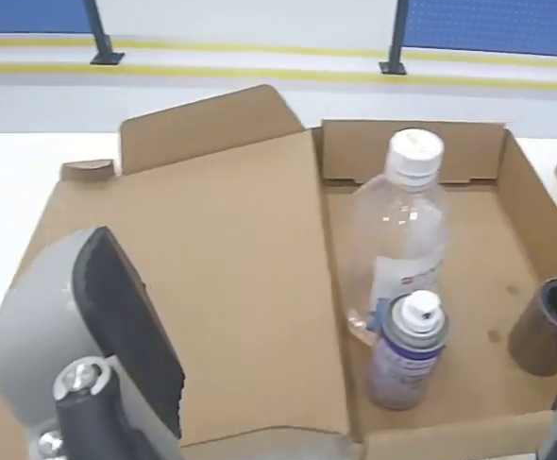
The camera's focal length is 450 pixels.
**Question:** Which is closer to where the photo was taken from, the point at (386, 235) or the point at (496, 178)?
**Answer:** The nearer one is the point at (386, 235).

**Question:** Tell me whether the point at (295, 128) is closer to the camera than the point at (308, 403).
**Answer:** no

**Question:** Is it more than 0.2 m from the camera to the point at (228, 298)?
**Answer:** yes

